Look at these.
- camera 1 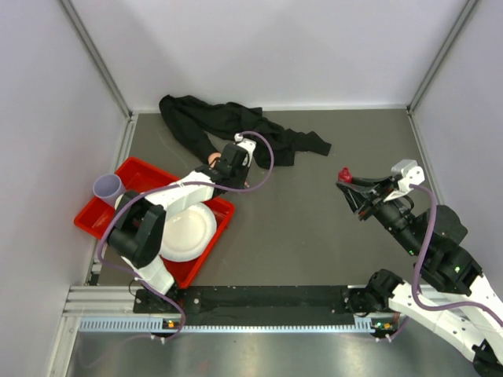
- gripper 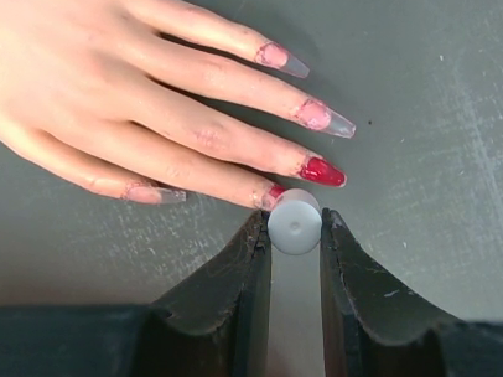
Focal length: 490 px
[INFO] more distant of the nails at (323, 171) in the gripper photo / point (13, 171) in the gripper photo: Point (13, 171) in the gripper photo
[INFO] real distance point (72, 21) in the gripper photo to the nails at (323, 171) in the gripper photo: 10.9 centimetres
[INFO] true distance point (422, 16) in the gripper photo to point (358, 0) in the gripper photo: 2.7 centimetres
